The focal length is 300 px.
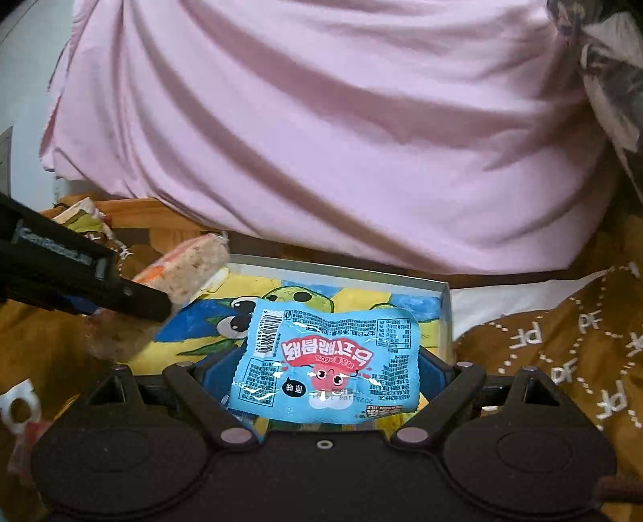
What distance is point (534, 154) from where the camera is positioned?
1.149 ft

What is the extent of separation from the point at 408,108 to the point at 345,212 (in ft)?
0.57

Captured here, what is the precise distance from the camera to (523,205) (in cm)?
35.2

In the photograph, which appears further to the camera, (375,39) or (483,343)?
(375,39)

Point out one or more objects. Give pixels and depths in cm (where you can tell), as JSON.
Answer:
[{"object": "tray", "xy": [444, 317]}, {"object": "cracker bar", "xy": [189, 269]}, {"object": "wide light-blue snack packet", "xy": [326, 361], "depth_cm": 12.5}]

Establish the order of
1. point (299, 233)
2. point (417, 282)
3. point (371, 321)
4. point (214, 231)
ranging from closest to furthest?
point (371, 321)
point (417, 282)
point (299, 233)
point (214, 231)

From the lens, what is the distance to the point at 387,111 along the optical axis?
1.187 feet

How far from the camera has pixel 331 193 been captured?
0.36m

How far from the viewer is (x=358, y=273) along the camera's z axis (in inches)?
15.46

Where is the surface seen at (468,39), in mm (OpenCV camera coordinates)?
(225, -376, 318)

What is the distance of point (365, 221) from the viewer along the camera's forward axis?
1.201 ft

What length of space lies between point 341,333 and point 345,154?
31.9cm

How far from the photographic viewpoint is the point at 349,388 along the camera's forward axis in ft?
0.38

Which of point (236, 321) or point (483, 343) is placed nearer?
point (483, 343)

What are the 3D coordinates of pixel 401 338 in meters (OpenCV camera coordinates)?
(0.033, 0.027, 0.128)

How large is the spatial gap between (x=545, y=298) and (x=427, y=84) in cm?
33.1

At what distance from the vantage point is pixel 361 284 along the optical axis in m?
0.40

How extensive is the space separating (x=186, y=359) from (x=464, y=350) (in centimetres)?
29.6
